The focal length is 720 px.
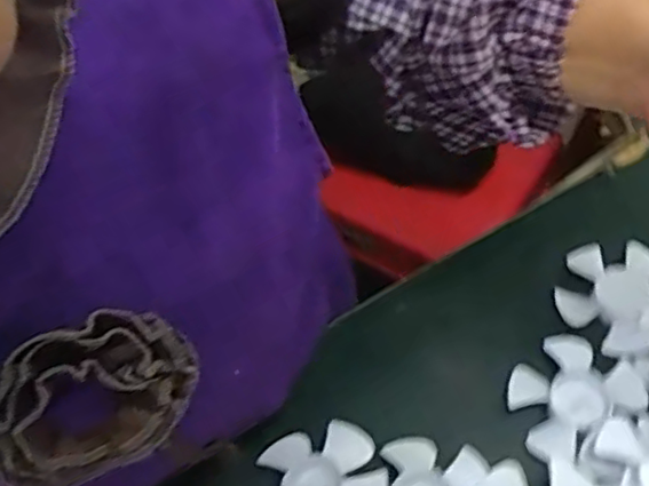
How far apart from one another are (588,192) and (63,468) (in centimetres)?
36.0

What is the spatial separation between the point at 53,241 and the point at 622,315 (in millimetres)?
314

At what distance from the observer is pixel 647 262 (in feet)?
1.385

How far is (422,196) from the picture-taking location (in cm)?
83.0

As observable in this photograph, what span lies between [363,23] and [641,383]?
24.3cm

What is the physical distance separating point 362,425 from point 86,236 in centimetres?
20.4

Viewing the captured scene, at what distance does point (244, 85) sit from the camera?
9.22 inches

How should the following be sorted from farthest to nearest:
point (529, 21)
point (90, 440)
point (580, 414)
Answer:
point (580, 414), point (529, 21), point (90, 440)

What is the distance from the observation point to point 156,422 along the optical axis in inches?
10.44

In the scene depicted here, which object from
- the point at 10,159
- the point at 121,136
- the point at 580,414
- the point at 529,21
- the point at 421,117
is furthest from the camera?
the point at 421,117

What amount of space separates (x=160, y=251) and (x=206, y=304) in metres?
0.028

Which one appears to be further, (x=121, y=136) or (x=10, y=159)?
(x=121, y=136)

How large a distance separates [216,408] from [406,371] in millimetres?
138

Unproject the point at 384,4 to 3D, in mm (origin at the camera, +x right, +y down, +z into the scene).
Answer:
(31, -124, 370)

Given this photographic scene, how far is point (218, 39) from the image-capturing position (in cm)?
22.1

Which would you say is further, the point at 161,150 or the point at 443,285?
the point at 443,285

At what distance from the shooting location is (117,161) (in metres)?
0.225

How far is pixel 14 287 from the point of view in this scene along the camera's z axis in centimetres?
22.4

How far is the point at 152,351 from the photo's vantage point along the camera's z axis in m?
0.244

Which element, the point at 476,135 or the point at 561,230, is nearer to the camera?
the point at 476,135

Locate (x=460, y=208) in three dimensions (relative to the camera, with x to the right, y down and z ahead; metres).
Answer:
(0.158, -0.040, 0.830)

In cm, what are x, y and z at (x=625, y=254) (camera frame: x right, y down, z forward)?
(18.1, 0.7, 42.8)

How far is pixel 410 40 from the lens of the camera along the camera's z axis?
38.1cm
